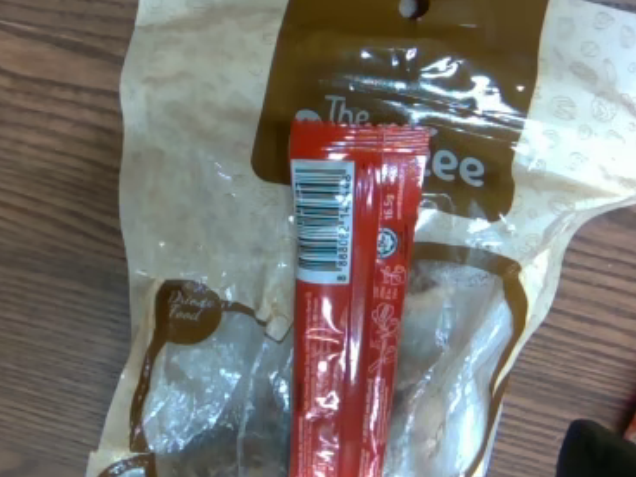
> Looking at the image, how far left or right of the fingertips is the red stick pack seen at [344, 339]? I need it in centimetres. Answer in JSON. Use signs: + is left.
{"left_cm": -2.6}
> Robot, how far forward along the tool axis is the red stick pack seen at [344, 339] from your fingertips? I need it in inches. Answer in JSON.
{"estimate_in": 2.3}
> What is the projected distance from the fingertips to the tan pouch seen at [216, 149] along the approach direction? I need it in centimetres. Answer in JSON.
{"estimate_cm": 8.2}
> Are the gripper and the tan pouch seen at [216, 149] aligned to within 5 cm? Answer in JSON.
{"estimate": true}
